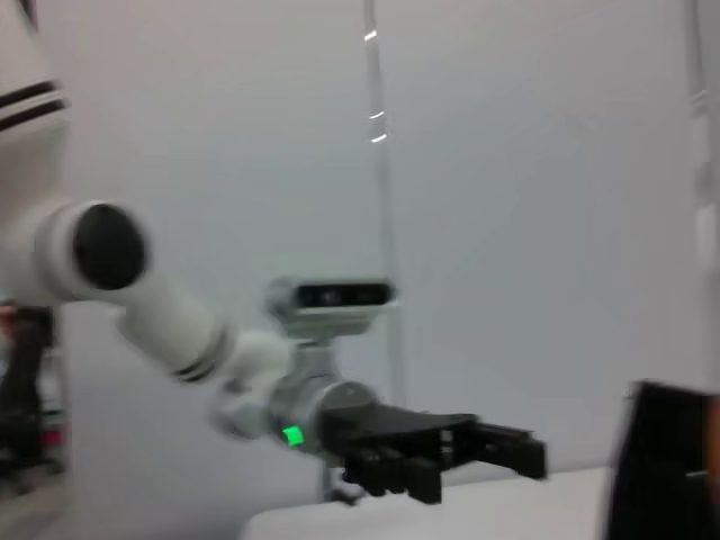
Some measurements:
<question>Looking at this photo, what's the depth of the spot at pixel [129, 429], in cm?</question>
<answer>Roughly 80.9 cm.</answer>
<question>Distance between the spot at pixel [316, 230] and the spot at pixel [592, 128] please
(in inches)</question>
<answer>Roughly 14.1 in.</answer>
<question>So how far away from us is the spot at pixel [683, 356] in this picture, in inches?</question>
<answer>Roughly 33.9 in.</answer>
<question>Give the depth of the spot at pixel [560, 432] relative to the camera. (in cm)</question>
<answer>Roughly 85.6 cm.</answer>
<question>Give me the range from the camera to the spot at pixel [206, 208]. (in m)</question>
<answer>Roughly 0.809 m.</answer>
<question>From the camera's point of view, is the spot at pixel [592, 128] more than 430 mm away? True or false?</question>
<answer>True.</answer>
